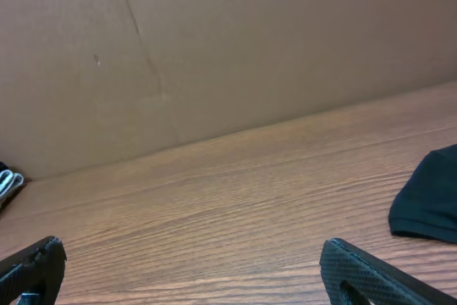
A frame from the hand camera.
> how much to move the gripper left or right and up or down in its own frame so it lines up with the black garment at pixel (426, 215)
right by 9.7 inches and down by 4.3 inches
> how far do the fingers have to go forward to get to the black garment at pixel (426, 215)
around 6.4 inches
